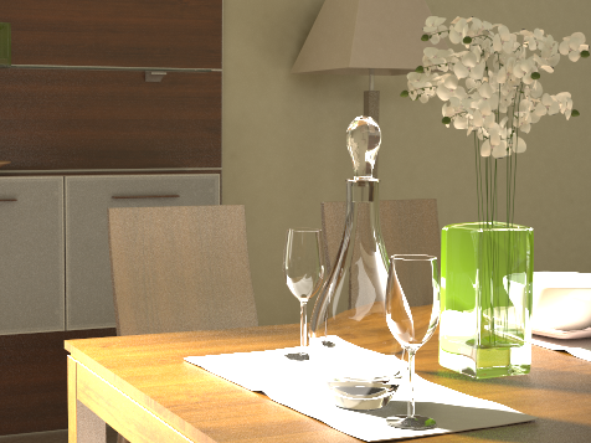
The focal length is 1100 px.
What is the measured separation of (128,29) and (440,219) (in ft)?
5.63

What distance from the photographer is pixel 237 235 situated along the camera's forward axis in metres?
2.73

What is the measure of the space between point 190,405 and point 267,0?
3244 millimetres

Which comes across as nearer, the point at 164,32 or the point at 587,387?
the point at 587,387

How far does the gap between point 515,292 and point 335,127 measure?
3027 millimetres

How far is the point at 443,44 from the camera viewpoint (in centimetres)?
445

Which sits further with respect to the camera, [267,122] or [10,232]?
[267,122]

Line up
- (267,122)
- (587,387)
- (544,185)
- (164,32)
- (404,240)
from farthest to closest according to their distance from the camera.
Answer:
(544,185) > (267,122) > (164,32) > (404,240) > (587,387)

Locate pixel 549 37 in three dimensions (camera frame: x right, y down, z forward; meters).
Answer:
(0.41, -0.30, 1.82)

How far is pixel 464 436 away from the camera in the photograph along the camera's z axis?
1.52 metres

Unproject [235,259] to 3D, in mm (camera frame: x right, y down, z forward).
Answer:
(-149, 95, 2715)

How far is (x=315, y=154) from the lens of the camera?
482 centimetres

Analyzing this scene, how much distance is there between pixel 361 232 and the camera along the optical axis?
161 centimetres

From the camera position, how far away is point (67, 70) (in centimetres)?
407

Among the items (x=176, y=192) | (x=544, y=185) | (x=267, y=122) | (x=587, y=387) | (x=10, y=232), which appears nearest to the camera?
(x=587, y=387)

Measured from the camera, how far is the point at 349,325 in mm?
1577

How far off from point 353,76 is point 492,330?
10.2 ft

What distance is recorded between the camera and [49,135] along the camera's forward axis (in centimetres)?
423

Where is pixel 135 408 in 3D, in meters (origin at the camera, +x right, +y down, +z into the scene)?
(-0.26, 0.30, 1.77)

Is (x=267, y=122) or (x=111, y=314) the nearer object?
(x=111, y=314)

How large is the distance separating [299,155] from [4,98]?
1.31m

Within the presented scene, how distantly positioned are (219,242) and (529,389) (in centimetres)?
108

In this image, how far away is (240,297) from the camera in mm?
2691
